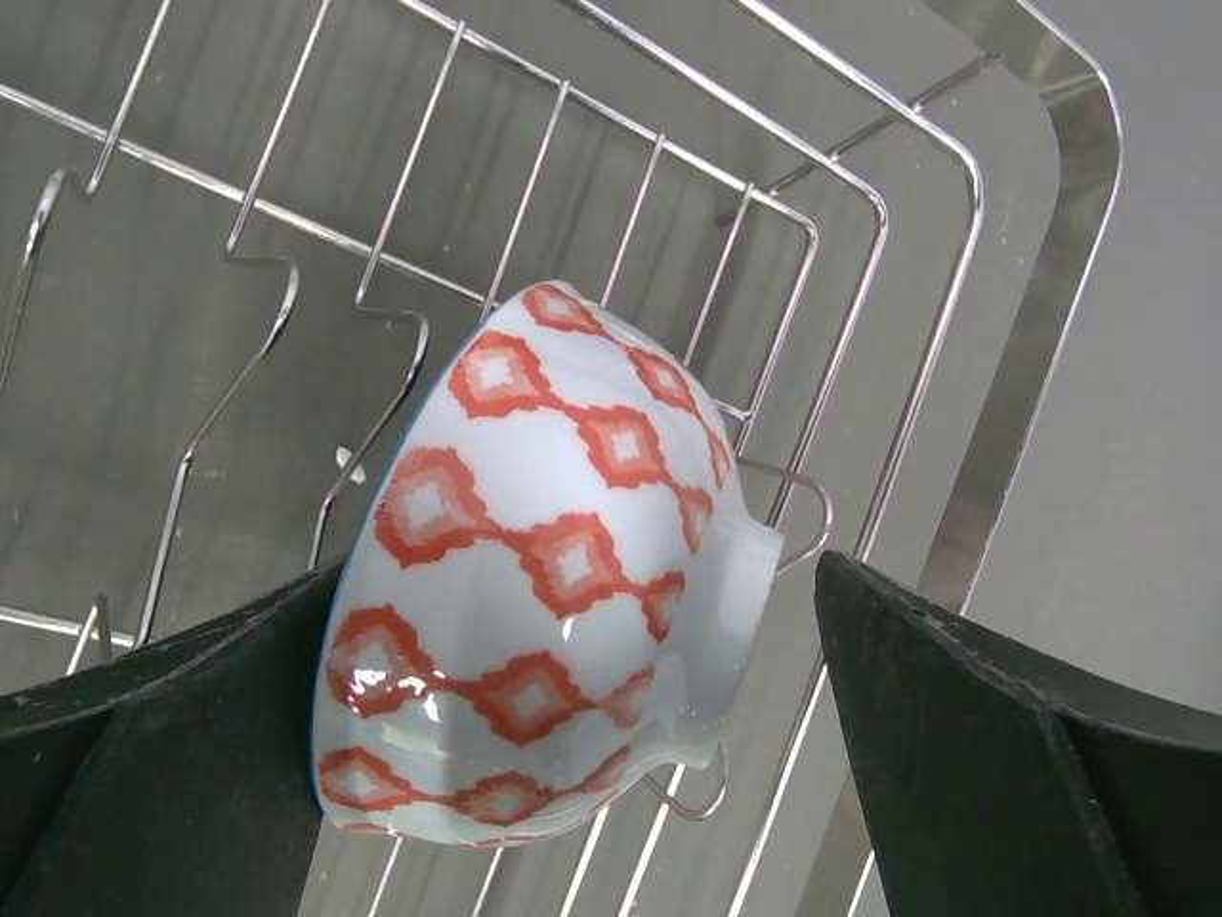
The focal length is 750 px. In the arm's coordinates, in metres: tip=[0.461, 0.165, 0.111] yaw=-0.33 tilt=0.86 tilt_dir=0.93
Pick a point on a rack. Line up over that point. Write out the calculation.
Rack: pixel (1007, 29)
Going straight down, the gripper lands at: (592, 566)
Error right in the image ≈ 0.079 m
Error up in the image ≈ 0.108 m
Image right, in the arm's axes = (cos(yaw), sin(yaw)) = (cos(-0.33), sin(-0.33)) = (0.946, -0.324)
Image up, in the arm's axes = (-sin(yaw), cos(yaw)) = (0.324, 0.946)
Move = error right × image right + error up × image up = 0.079 × (0.946, -0.324) + 0.108 × (0.324, 0.946) = (0.110, 0.077) m
Target = tip + move = (0.461, 0.165) + (0.110, 0.077) = (0.571, 0.242) m
Length of the move = √(0.110² + 0.077²) = 0.134 m
Lined up before moving (within 0.02 m)? 0.134 ≥ 0.02, so no
